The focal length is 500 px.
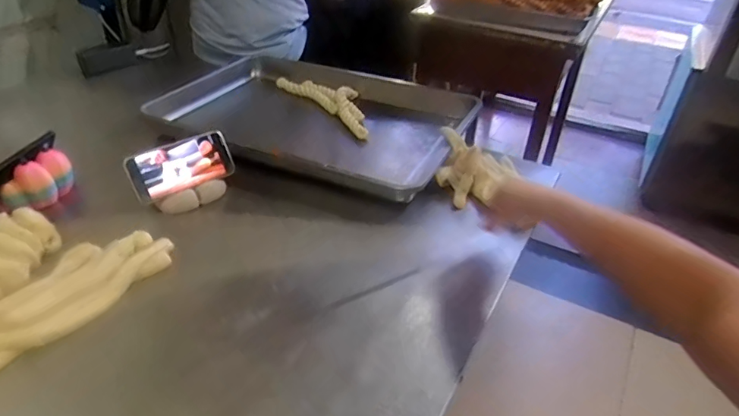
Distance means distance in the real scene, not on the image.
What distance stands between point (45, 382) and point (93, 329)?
71 mm

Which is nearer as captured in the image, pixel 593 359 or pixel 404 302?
pixel 404 302

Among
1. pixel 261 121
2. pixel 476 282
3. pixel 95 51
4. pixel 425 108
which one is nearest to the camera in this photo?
pixel 476 282

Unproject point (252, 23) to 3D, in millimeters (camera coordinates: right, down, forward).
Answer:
(-341, -535, 1441)

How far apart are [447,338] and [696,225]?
175.2 cm

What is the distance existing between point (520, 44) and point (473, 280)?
68.0cm

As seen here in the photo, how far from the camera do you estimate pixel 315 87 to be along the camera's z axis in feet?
3.683

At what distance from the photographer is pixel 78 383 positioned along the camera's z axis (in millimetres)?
567

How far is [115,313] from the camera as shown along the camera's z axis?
610mm

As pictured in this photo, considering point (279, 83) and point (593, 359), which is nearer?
point (279, 83)

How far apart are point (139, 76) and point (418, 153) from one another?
0.911 m

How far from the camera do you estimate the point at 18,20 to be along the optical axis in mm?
1568

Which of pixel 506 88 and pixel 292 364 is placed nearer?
pixel 292 364

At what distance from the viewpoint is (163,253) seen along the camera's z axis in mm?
657

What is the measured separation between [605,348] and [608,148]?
1.432m

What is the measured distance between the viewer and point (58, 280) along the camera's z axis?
60.1 cm

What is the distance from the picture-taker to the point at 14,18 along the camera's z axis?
61.23 inches

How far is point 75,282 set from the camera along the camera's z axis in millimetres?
606

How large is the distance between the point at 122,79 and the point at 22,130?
23.25 inches

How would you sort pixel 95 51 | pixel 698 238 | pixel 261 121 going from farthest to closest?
pixel 698 238
pixel 261 121
pixel 95 51

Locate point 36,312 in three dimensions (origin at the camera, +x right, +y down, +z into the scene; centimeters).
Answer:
(-38.2, 12.0, 56.7)

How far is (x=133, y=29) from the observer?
1607 mm

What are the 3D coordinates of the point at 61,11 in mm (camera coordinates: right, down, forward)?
(-1013, -644, 1626)
